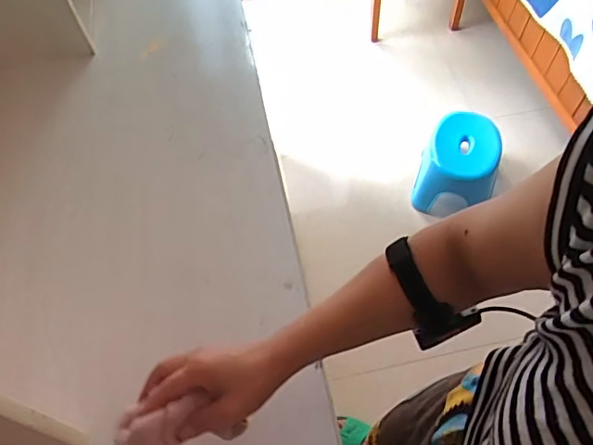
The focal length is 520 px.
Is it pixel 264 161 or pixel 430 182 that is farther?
pixel 430 182

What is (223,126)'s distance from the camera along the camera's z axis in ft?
2.797

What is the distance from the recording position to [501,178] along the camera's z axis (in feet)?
6.000

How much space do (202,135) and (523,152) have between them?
1386 mm

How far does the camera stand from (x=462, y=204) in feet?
5.108

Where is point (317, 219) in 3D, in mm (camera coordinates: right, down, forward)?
(65, -10, 1603)

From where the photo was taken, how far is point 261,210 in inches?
31.54

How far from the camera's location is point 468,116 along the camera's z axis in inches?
63.83

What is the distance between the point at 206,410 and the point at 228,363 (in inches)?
1.92

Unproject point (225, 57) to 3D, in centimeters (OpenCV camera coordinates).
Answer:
(-13.1, -30.5, 97.0)

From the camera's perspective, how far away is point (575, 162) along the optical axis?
275mm

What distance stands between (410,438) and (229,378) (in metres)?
0.339

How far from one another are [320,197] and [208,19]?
69.2cm

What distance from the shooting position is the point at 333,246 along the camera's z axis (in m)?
1.580

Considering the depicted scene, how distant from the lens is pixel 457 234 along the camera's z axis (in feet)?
1.427

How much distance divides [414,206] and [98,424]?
4.248ft

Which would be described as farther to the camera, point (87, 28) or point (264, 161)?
point (87, 28)

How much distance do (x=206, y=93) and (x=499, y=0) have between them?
5.125 feet

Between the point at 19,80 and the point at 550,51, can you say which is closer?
the point at 19,80

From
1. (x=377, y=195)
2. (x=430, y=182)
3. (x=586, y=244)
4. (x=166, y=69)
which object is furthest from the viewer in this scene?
(x=377, y=195)

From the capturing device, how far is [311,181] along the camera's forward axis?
1.686 meters

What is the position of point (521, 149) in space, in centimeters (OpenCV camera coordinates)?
(80.3, -26.0, 183.0)

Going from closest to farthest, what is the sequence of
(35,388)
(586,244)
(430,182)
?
1. (586,244)
2. (35,388)
3. (430,182)
